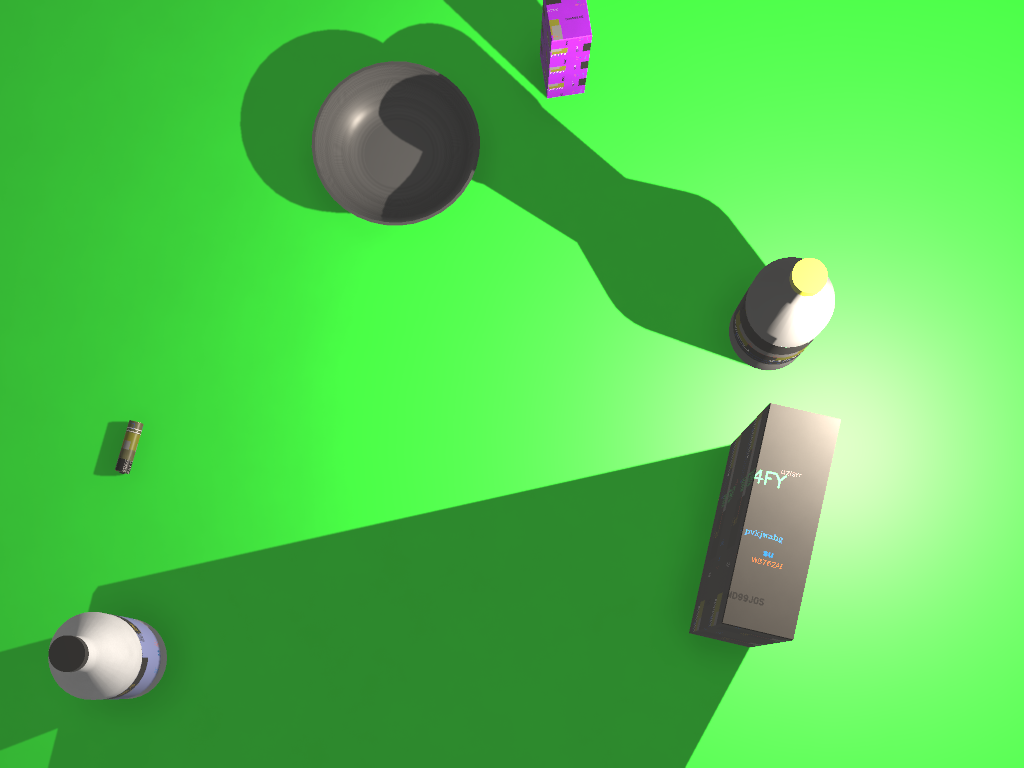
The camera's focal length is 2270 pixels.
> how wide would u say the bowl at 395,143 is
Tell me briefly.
Approximately 0.16 metres.
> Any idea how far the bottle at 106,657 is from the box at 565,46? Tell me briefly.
approx 0.68 metres
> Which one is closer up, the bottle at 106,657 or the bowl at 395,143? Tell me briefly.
The bottle, by the look of it.
